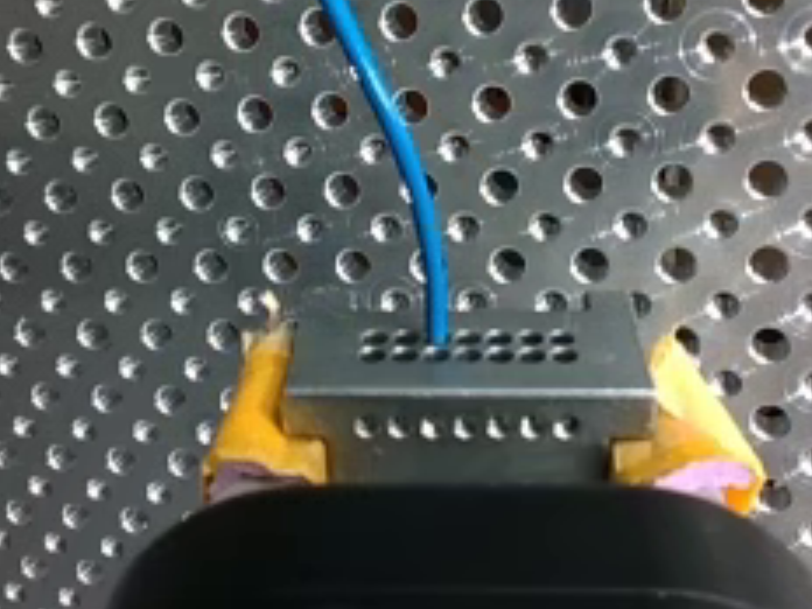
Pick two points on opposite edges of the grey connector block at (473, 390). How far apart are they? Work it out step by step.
Real size ≈ 4.3 cm
Endpoints: (288, 390), (652, 390)
Apparent size = 652 - 288 = 364 px
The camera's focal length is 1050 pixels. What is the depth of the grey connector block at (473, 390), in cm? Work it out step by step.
Distance = focal length × real size / apparent size = 1050 × 4.3 / 364 = 12.4 cm
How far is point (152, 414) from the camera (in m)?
0.298
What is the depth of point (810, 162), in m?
0.229
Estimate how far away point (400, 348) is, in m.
0.132
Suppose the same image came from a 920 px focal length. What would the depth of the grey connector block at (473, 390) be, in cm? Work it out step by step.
Distance = focal length × real size / apparent size = 920 × 4.3 / 364 = 10.9 cm
